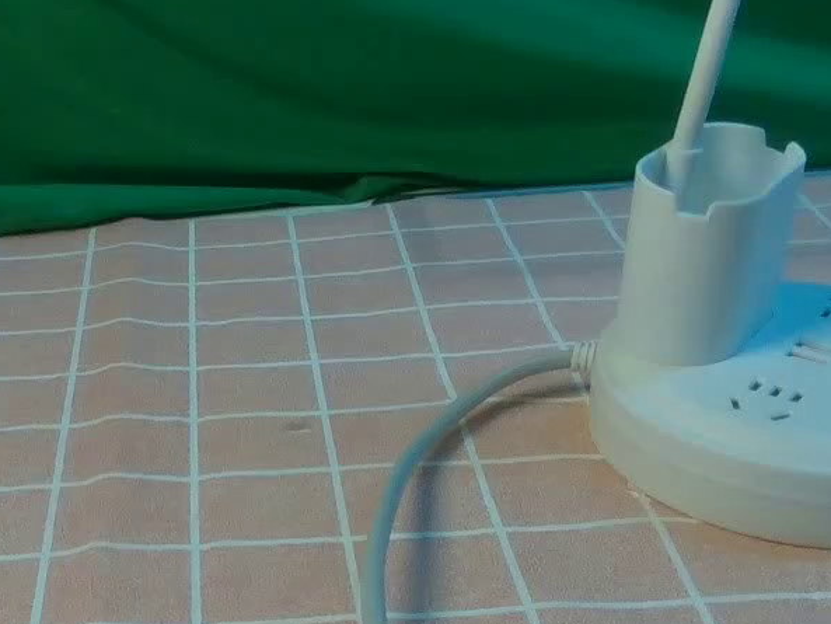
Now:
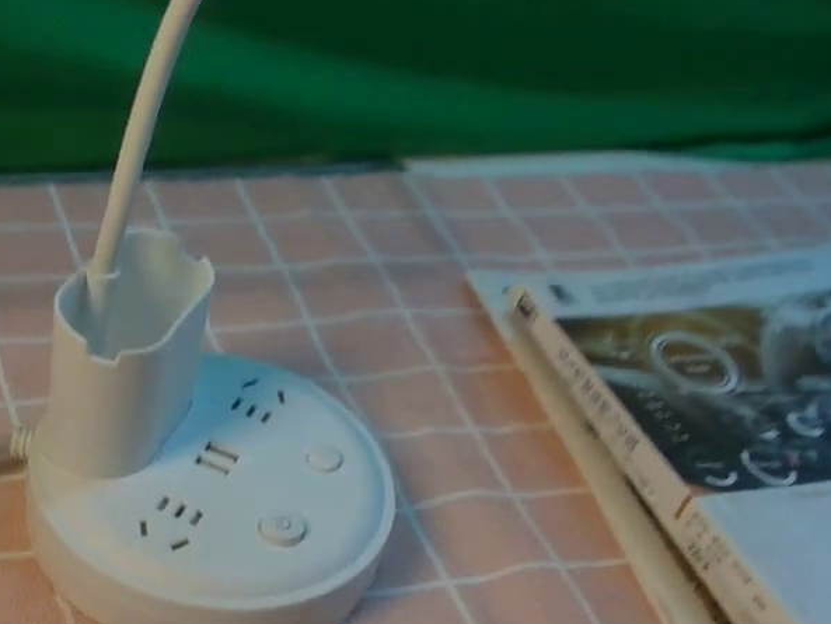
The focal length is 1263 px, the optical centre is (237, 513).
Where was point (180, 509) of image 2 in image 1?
[775, 390]
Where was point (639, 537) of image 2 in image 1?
out of view
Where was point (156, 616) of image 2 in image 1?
[756, 490]
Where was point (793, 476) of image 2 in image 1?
out of view
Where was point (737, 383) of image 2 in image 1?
out of view
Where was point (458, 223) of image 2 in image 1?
out of view
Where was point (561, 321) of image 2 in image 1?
out of view
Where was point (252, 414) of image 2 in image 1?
out of view
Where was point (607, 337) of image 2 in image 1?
out of view
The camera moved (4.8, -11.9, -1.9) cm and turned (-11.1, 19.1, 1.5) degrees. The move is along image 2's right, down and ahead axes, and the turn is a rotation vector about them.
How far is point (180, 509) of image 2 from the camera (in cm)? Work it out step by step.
In image 1: (775, 390)
Lens distortion: small
Without the rotation = (775, 390) rotated by (11.1, -19.1, -1.5) degrees = (328, 145)
Parallax in y = 145 − 509 = -364 px
Pixels from centre = 145 − 513 = -368 px
Depth = (focal length × move down − pixels from centre × move ahead) ÷ parallax = (1263 × (-11.9) − (-368) × (-1.9)) ÷ (-364) = (-15029.7 − 699.2) ÷ (-364) = -15728.9 ÷ (-364) = 43.2 cm
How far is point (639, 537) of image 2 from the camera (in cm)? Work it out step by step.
In image 1: out of view, so can't triangulate
Depth ≈ 48.1 cm
